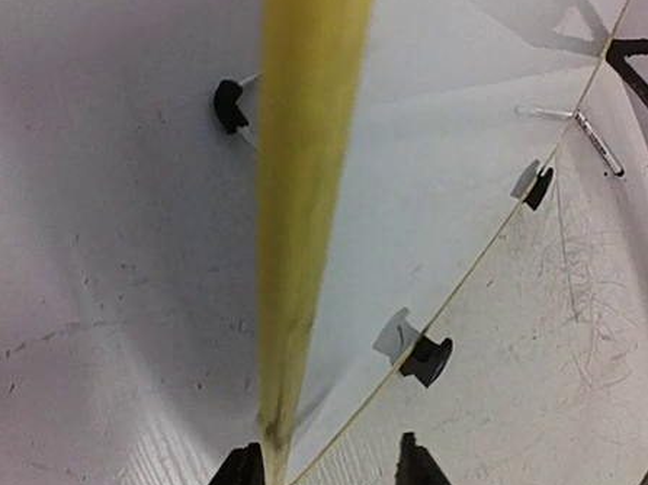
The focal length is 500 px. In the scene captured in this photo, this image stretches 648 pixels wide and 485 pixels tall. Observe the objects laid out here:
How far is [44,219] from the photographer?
169 mm

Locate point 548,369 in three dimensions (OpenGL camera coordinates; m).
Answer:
(0.156, -0.091, -0.316)

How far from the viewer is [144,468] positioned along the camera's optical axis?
16.9cm

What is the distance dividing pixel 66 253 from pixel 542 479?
316 millimetres

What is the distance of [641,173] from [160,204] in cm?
55.0

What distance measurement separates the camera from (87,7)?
0.635ft

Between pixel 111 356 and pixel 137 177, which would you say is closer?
pixel 111 356

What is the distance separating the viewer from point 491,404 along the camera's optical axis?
10.89 inches

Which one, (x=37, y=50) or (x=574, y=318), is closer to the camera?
(x=37, y=50)

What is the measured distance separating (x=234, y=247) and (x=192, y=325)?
1.54 inches

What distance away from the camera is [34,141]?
0.172 meters

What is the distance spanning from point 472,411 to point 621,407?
0.689ft

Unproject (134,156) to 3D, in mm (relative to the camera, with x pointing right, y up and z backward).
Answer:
(-79, 35, -194)

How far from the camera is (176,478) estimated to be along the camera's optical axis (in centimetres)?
17.5

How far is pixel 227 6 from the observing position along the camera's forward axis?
236mm

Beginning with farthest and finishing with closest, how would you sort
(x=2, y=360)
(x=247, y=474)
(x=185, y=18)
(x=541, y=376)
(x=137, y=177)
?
(x=541, y=376)
(x=185, y=18)
(x=137, y=177)
(x=2, y=360)
(x=247, y=474)

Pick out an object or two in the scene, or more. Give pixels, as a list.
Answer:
- whiteboard (464, 137)

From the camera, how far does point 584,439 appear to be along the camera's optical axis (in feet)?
1.071
